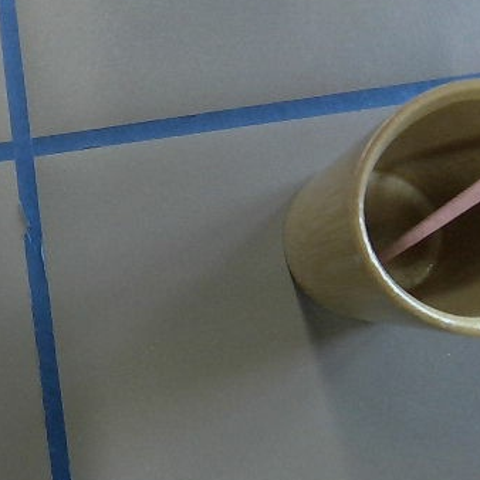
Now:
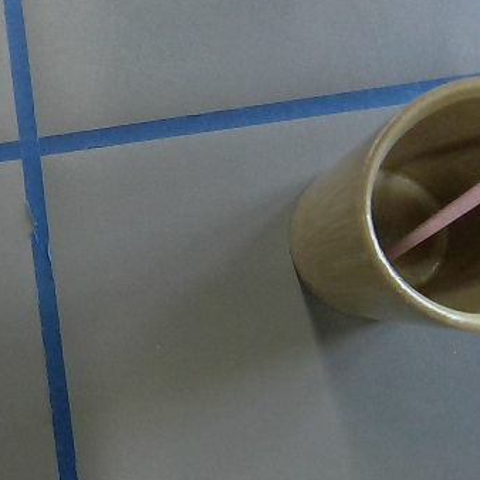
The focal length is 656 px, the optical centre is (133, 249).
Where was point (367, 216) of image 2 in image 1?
[359, 219]
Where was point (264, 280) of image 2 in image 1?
[258, 281]
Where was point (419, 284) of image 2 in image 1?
[412, 287]
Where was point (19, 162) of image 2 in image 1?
[12, 163]
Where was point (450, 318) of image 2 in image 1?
[443, 322]
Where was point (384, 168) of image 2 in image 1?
[377, 170]
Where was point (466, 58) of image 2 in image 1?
[461, 59]
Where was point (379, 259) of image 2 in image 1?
[371, 261]
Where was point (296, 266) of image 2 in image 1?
[289, 267]
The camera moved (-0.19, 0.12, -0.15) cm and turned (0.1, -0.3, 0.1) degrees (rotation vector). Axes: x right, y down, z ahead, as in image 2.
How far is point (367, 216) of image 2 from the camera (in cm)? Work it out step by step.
Match in image 1: (359, 219)
Lens distortion: small
Without the rotation = (359, 219) rotated by (-0.1, 0.3, -0.1) degrees = (363, 220)
Shift in x = 363 − 367 = -4 px, too small to triangulate
Depth ≈ 21.4 cm
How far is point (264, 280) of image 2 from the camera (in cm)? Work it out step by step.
Match in image 1: (258, 281)
Lens distortion: small
Without the rotation = (258, 281) rotated by (-0.1, 0.3, -0.1) degrees = (262, 282)
Shift in x = 262 − 264 = -2 px, too small to triangulate
Depth ≈ 34.2 cm
